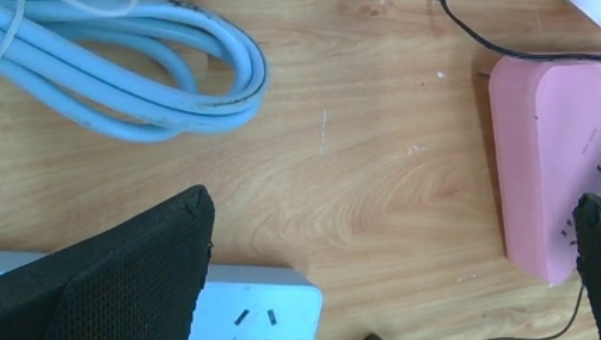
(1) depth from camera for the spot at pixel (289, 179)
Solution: 11.4 in
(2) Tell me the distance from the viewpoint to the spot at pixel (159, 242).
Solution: 4.8 in
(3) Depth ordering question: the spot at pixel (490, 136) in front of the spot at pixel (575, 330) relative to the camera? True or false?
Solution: True
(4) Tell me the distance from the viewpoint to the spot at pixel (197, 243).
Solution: 5.7 in
